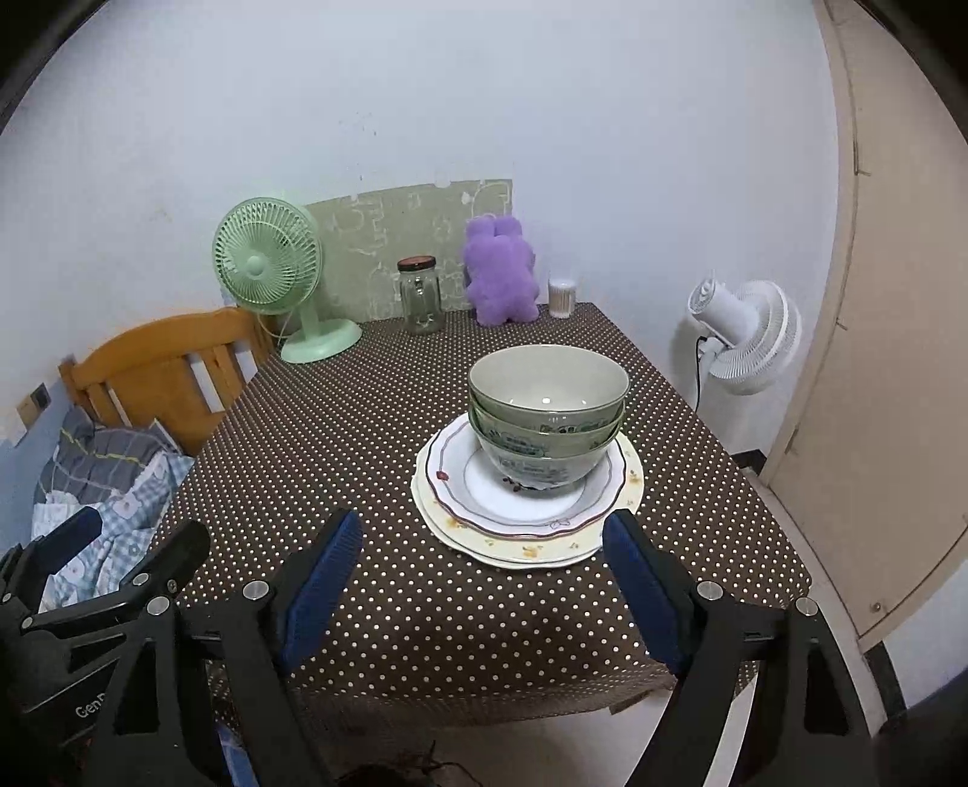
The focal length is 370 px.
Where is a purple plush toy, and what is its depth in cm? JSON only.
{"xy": [499, 258], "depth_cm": 64.8}
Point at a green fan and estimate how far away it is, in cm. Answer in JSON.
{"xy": [267, 250], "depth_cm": 46.9}
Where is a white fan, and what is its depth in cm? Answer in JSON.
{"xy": [754, 323], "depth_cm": 64.0}
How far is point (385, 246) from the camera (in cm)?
69.5
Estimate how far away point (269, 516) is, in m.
0.34
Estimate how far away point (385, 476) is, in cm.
39.0
